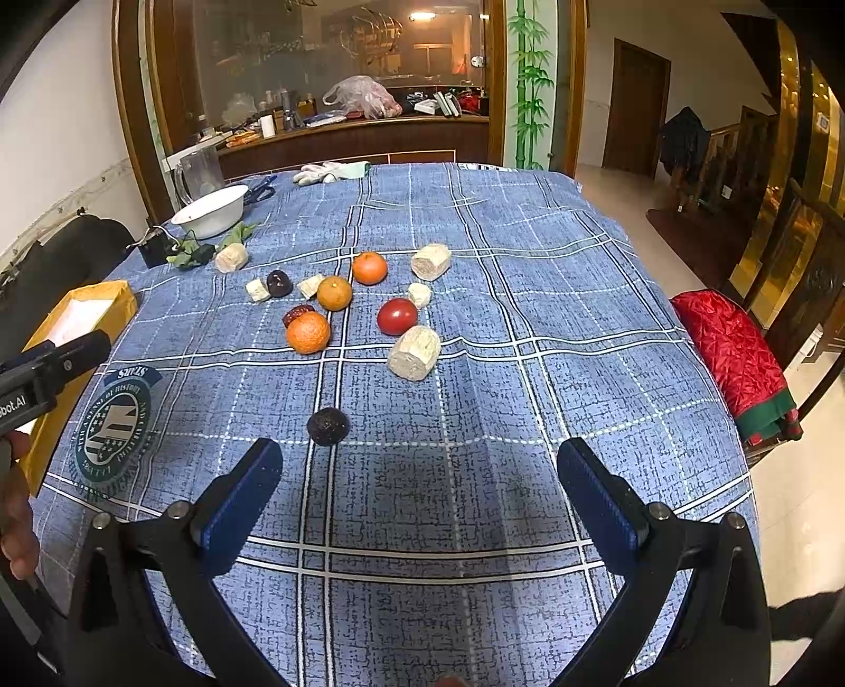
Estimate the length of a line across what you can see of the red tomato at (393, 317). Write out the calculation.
Physical span ≈ 3.4 cm
Edges: (378, 328), (414, 304)
Span in pixels = sqrt((414 - 378)^2 + (328 - 304)^2) = 43 px
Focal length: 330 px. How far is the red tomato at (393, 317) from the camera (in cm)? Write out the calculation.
Distance from the camera = focal length * physical span / span in pixels = 330 * 3.4 / 43 = 26.1 cm
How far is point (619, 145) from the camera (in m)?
3.060
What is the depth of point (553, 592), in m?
0.123
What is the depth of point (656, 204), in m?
2.603
